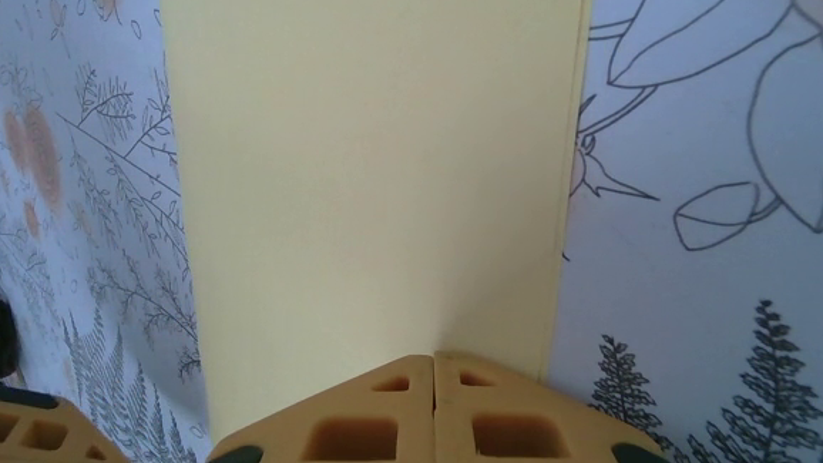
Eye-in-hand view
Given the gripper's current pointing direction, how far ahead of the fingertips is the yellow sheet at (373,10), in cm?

2.0 centimeters.

